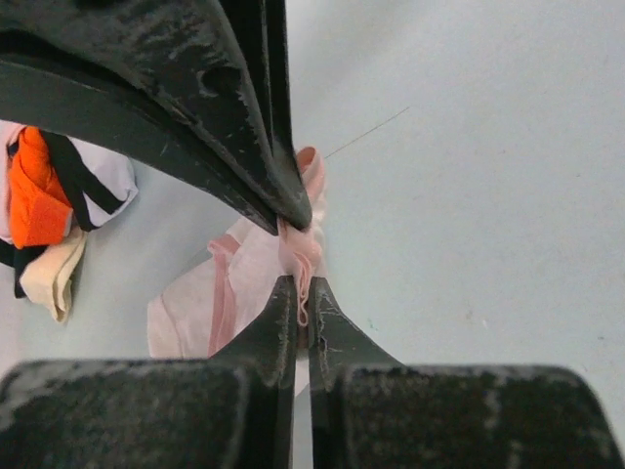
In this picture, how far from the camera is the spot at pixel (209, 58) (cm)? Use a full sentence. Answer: Seen from the camera, the spot at pixel (209, 58) lies at a depth of 7.7 centimeters.
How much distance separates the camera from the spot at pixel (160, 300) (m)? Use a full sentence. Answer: The depth of the spot at pixel (160, 300) is 0.287 meters.
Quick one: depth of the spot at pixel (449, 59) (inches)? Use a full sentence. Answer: The spot at pixel (449, 59) is at a depth of 7.1 inches.
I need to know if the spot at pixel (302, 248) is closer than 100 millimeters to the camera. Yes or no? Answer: No
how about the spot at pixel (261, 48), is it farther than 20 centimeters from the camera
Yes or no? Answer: No
